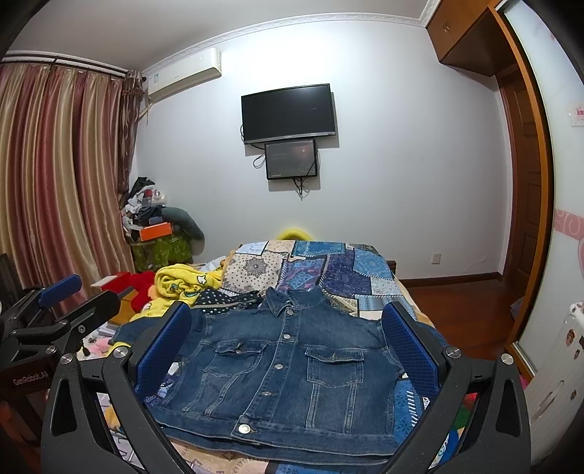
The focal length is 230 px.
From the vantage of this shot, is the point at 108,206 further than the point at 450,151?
Yes

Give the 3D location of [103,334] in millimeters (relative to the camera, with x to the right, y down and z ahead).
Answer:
(-798, 408, 683)

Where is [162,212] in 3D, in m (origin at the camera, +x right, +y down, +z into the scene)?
(-1.016, -0.235, 1.667)

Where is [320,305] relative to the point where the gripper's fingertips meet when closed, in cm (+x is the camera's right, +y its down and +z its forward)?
(10.1, 14.7, 49.5)

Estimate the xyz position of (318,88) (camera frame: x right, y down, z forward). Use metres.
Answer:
(0.252, -1.160, 1.412)

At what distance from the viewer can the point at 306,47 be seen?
53.89 inches

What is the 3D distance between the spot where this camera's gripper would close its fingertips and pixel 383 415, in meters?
0.304

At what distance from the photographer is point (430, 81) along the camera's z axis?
1228mm

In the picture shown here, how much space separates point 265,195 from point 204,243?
0.750m

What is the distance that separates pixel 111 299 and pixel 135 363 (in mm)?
75

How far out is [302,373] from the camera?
15.48 inches

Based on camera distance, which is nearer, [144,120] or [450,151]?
[450,151]

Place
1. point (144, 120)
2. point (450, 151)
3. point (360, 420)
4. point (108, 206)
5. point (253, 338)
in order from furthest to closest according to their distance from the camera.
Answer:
point (144, 120) > point (108, 206) > point (450, 151) > point (253, 338) > point (360, 420)

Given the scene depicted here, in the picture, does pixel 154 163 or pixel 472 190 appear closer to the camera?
pixel 472 190

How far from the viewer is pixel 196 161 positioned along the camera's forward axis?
1839 millimetres

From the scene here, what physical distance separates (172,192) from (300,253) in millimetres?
1577

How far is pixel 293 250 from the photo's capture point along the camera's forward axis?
1080mm

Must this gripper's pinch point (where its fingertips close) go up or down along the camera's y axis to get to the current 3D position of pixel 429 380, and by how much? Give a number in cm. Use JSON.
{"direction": "down", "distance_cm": 1.7}

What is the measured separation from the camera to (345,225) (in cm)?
173.6

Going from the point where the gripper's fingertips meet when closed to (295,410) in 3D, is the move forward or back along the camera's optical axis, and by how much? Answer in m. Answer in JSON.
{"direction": "forward", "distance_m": 0.146}

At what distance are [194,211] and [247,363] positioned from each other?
5.881 ft

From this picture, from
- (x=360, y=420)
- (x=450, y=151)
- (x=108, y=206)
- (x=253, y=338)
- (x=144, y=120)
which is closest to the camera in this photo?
(x=360, y=420)

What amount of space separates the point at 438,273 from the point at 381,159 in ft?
3.665

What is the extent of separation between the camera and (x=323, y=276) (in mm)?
833

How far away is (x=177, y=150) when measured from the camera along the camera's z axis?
1.845 metres

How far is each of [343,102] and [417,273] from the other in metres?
1.540

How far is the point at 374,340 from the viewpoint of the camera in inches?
18.81
